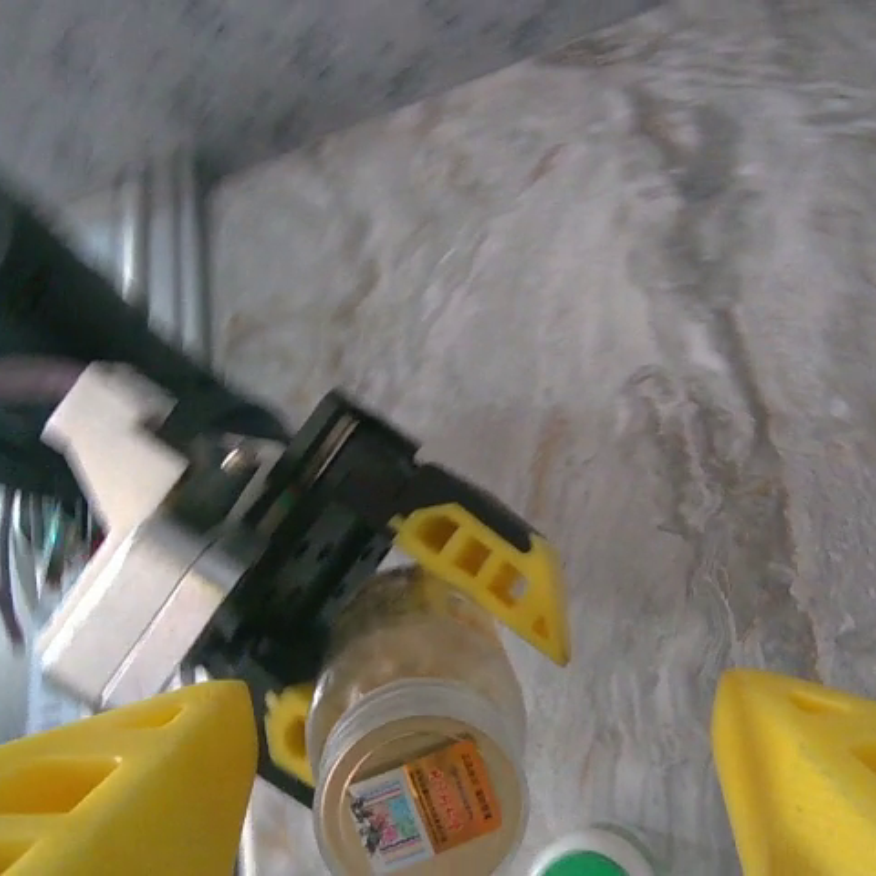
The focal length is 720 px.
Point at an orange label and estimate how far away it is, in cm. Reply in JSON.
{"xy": [455, 794], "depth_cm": 12.9}
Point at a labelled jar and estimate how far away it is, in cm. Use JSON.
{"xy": [418, 707], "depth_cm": 13.0}
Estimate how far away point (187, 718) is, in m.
0.078
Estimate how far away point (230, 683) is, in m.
0.088
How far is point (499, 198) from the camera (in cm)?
51.0
